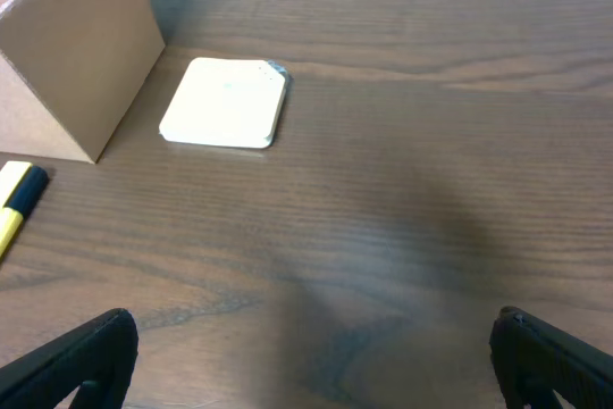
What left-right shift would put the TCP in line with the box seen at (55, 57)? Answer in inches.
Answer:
5.8 in to the left, roughly.
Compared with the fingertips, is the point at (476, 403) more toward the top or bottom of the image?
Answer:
The point at (476, 403) is closer to the bottom edge than the fingertips.
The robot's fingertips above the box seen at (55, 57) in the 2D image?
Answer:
No.
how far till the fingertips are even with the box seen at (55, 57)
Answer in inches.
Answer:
Still 6.0 in.
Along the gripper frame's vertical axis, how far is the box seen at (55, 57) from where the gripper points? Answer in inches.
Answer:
Go 2.4 in up.
